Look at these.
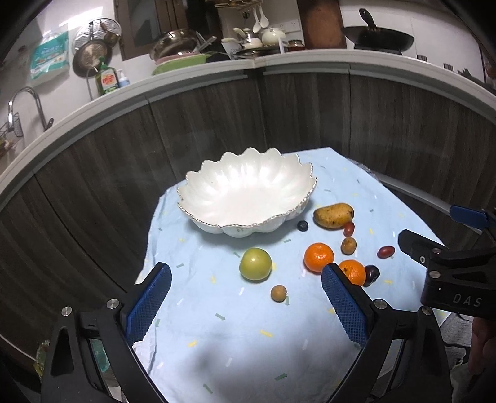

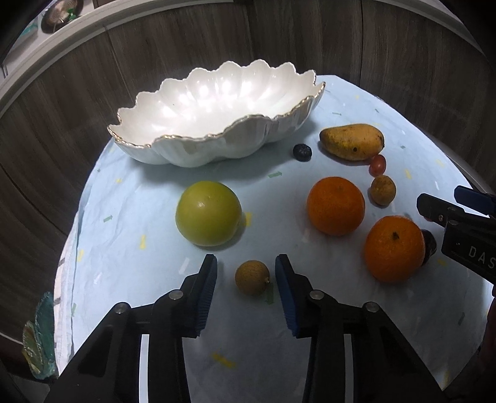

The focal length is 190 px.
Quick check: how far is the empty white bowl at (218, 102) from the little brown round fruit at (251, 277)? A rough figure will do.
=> 30 cm
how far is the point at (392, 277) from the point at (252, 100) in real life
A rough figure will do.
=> 31 cm
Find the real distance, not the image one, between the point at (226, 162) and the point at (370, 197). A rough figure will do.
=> 15 cm
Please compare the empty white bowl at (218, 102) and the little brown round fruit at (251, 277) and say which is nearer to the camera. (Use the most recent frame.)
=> the little brown round fruit
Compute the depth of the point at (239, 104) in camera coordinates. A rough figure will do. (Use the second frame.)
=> 28 cm
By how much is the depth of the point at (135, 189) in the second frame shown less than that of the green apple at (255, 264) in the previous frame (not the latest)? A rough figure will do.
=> 5 cm
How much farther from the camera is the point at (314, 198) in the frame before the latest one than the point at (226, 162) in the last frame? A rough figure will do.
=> 19 cm
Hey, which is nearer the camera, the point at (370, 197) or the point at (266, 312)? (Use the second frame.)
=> the point at (266, 312)
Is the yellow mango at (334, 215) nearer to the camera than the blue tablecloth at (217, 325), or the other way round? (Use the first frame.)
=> the blue tablecloth
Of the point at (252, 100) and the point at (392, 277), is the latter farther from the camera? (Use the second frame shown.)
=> no
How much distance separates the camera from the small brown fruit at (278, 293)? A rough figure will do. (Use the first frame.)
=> 23 cm
